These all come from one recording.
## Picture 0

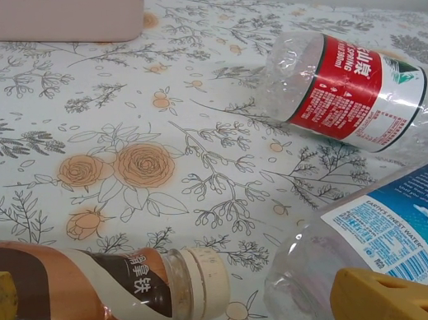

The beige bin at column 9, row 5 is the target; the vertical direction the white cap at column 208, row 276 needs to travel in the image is up.
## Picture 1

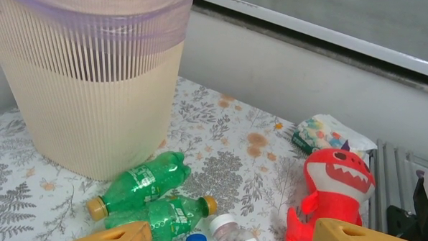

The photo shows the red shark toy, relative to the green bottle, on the right.
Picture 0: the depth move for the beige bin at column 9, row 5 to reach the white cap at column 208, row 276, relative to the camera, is closer
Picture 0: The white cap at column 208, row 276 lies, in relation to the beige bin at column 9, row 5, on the right side of it in the image.
